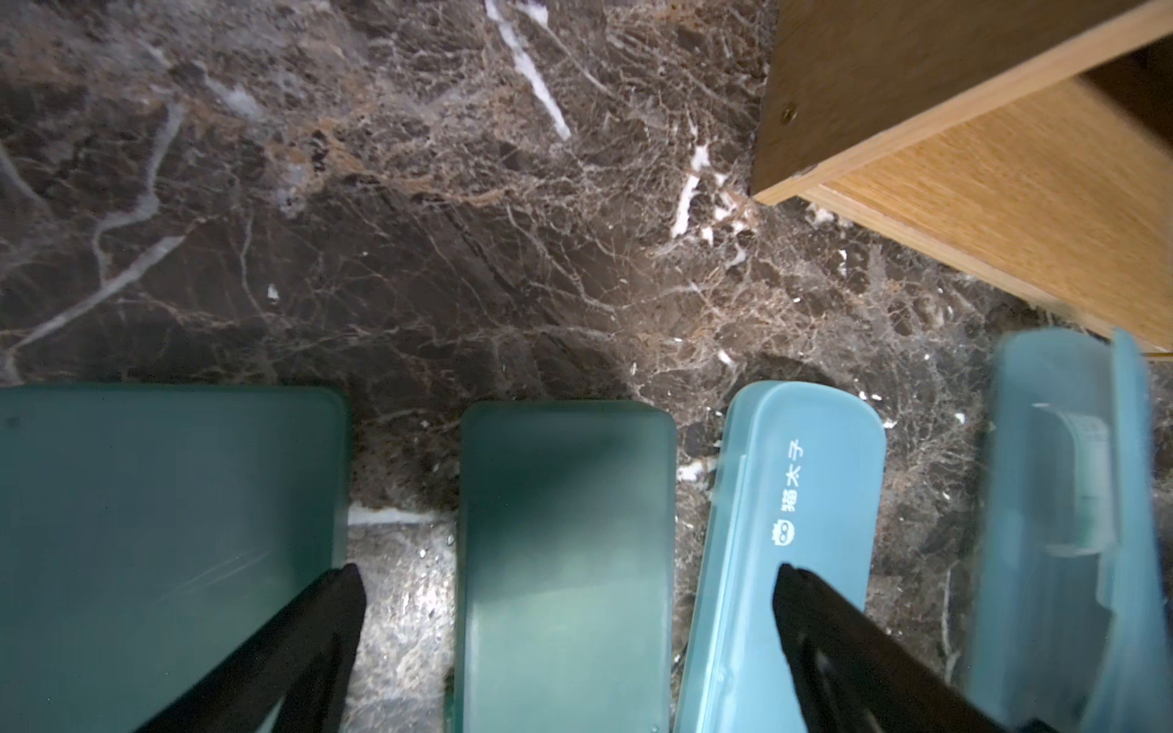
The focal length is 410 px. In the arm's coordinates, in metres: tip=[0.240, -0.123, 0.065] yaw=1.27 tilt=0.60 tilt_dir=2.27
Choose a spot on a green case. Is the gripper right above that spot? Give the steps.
Green case: at (568, 469)
Spot straight below the gripper: (546, 542)
Gap right in the image: about 0.007 m
Gap up in the image: about 0.020 m
Image right, in the arm's axes = (cos(yaw), sin(yaw)) = (cos(1.27), sin(1.27)) = (0.296, 0.955)
Image up, in the arm's axes = (-sin(yaw), cos(yaw)) = (-0.955, 0.296)
Move = gap right * image right + gap up * image up = 0.007 * (0.296, 0.955) + 0.020 * (-0.955, 0.296) = (-0.017, 0.013) m
Goal = tip + move = (0.240, -0.123) + (-0.017, 0.013) = (0.223, -0.110) m
Distance to move = sqrt((-0.017)^2 + 0.013^2) = 0.021 m
Lined up (within 0.02 m)? 0.021 >= 0.02, so no
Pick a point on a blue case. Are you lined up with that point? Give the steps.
Blue case: at (804, 441)
Spot straight below the gripper: (546, 542)
Gap right in the image: about 0.107 m
Gap up in the image: about 0.021 m
Image right, in the arm's axes = (cos(yaw), sin(yaw)) = (cos(1.27), sin(1.27)) = (0.296, 0.955)
Image up, in the arm's axes = (-sin(yaw), cos(yaw)) = (-0.955, 0.296)
Move = gap right * image right + gap up * image up = 0.107 * (0.296, 0.955) + 0.021 * (-0.955, 0.296) = (0.012, 0.108) m
Goal = tip + move = (0.240, -0.123) + (0.012, 0.108) = (0.252, -0.015) m
Distance to move = sqrt(0.012^2 + 0.108^2) = 0.109 m
Lined up (within 0.02 m)? 0.109 >= 0.02, so no
